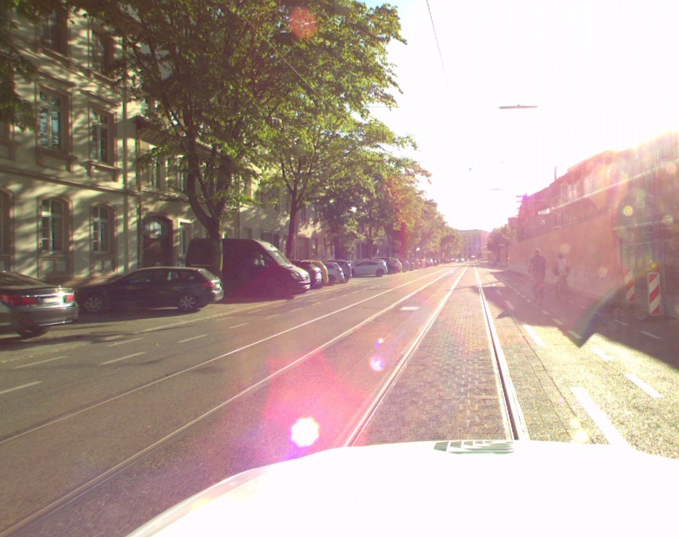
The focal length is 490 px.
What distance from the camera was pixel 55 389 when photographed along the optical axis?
705cm

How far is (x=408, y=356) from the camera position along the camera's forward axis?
7572 mm

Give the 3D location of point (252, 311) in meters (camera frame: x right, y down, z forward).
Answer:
(-2.50, 1.34, 16.83)

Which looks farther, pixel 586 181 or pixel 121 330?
pixel 586 181

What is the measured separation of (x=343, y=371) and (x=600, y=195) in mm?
32858

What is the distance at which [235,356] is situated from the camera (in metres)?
8.49

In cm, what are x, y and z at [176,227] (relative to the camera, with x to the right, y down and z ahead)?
(-751, -201, 2688)

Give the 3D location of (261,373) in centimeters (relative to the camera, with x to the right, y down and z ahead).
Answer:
(-92, 139, 706)

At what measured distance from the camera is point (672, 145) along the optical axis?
22938mm

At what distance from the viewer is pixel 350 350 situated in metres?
8.22

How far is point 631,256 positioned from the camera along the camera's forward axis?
28.7m

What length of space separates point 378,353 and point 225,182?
1517 cm

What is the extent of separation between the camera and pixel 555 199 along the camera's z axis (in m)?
47.4

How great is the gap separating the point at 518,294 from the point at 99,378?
15.8 m

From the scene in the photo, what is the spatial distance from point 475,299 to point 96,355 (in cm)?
1147

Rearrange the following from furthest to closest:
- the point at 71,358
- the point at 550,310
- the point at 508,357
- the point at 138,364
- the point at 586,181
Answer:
1. the point at 586,181
2. the point at 550,310
3. the point at 71,358
4. the point at 138,364
5. the point at 508,357

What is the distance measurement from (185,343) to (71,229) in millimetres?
12779

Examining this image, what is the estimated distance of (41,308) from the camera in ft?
37.4

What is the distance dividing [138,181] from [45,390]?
60.5ft

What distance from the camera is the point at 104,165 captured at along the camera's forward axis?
2223 cm

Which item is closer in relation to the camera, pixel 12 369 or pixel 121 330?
pixel 12 369

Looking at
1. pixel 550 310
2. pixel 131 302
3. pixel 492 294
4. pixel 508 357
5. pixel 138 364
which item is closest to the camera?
pixel 508 357

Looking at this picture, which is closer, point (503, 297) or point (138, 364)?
point (138, 364)
